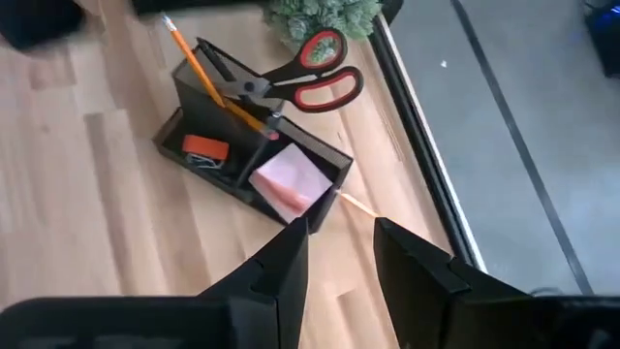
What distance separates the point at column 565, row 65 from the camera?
6.7 feet

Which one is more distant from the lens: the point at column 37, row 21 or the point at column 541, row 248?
The point at column 541, row 248

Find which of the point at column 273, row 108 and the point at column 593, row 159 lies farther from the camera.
The point at column 593, row 159

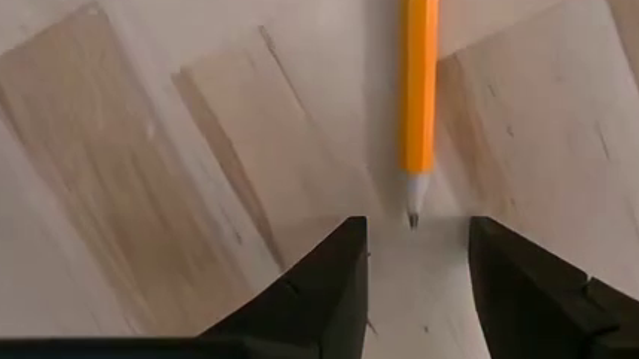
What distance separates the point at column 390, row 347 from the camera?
0.4 feet

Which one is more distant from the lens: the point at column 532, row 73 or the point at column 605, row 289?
The point at column 532, row 73

